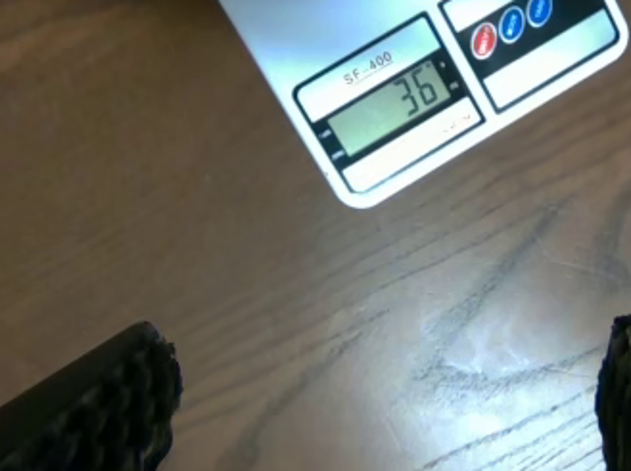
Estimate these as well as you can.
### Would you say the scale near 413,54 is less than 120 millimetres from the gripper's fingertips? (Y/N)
N

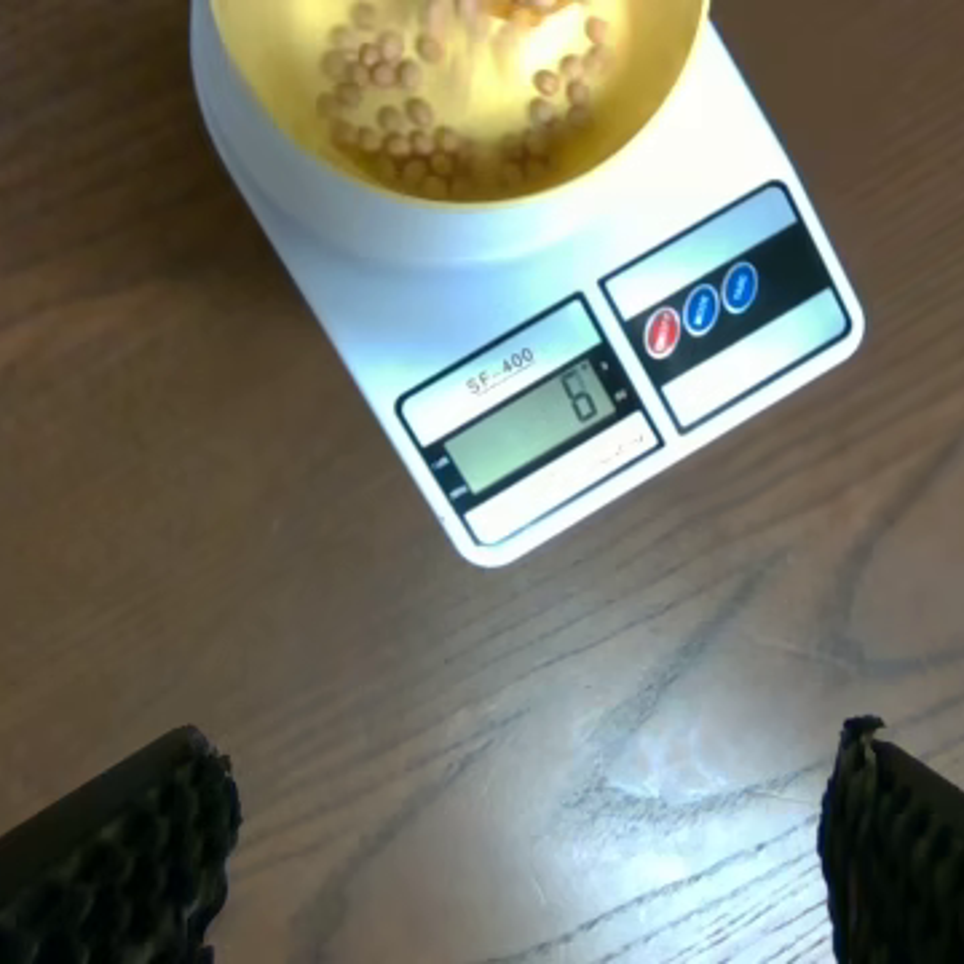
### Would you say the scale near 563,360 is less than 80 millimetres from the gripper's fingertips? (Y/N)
N

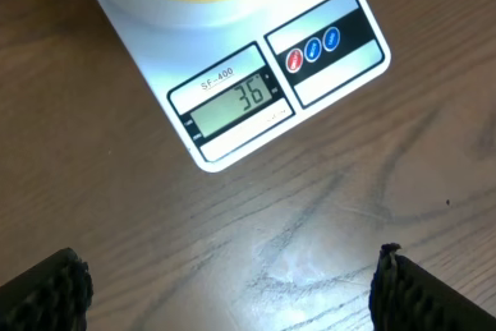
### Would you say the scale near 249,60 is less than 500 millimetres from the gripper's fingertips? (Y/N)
Y

